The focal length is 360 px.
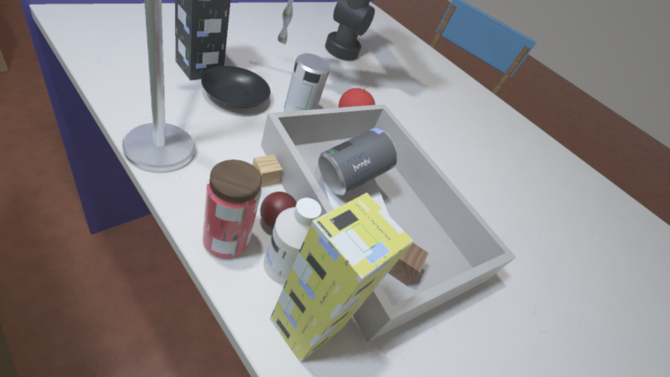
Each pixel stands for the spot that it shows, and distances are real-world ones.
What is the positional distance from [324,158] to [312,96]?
19.7 centimetres

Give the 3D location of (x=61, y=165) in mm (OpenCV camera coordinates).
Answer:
(-1084, -90, 1434)

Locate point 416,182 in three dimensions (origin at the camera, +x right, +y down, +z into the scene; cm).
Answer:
(15.5, -1.2, 69.3)

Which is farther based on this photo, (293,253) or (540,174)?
(540,174)

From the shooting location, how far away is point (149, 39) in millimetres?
444

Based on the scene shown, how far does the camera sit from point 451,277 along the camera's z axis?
0.589 m

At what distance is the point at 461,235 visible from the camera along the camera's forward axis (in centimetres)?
62.5

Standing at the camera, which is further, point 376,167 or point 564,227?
point 564,227

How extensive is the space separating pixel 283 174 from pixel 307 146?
115 millimetres

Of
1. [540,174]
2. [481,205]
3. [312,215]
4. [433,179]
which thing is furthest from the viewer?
[540,174]

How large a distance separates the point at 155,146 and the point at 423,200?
18.61 inches

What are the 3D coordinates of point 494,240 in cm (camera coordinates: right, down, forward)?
(25.3, 8.2, 57.2)

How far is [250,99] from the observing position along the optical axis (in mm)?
737

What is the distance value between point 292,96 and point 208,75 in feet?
0.576

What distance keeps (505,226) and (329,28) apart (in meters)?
0.760

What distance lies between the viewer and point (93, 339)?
3.550 ft

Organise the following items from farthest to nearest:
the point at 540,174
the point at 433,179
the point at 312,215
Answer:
1. the point at 540,174
2. the point at 433,179
3. the point at 312,215

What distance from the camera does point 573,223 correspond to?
80.4 centimetres

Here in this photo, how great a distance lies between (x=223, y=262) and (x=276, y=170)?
16.8 cm

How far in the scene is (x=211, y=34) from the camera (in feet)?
2.223

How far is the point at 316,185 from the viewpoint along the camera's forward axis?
20.93 inches

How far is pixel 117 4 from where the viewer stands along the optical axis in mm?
823

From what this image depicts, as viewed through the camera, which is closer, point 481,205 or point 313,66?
point 313,66
